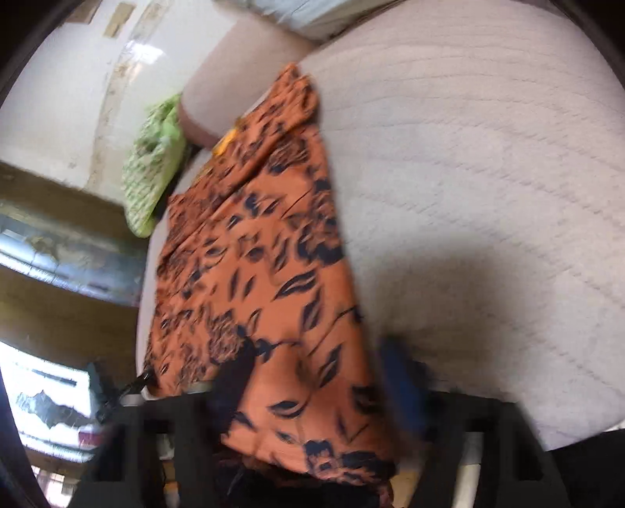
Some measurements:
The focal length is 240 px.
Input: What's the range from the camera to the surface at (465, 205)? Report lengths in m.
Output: 0.111 meters
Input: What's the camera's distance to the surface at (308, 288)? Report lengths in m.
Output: 0.159 meters
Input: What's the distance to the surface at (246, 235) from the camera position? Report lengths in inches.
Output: 9.0 inches
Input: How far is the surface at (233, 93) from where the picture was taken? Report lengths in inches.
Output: 19.4 inches
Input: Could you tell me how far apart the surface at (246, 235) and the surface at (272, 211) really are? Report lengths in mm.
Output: 40 millimeters
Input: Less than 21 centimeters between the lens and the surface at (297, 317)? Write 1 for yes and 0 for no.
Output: 1
